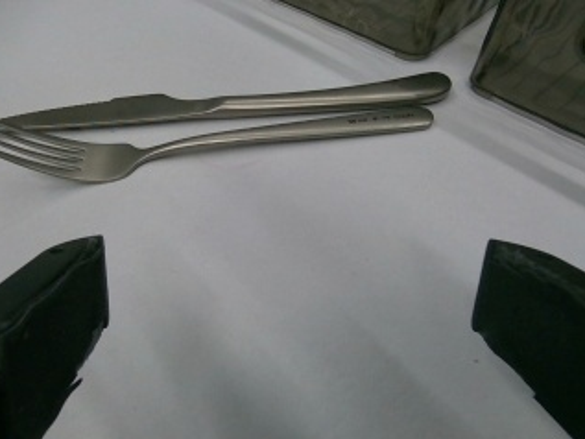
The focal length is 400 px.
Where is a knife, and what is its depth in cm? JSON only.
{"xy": [423, 87], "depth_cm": 18.3}
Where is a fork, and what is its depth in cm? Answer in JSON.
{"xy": [69, 159], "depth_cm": 18.4}
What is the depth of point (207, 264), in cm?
14.5
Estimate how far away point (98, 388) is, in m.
0.123
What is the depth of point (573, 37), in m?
0.145
